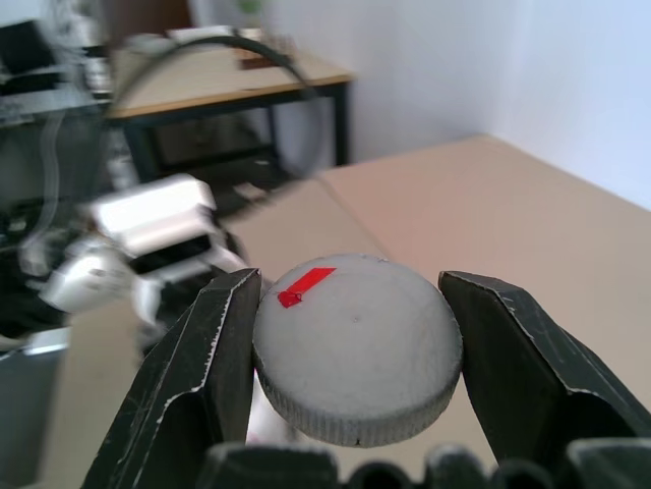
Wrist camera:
- Give an estimate of the distance between pixel (75, 293) and pixel (293, 382). Report lengths in inches.
- approximately 10.2 inches
- Does this frame include the lid? Answer yes or no.
- yes
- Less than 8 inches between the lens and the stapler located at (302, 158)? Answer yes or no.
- not visible
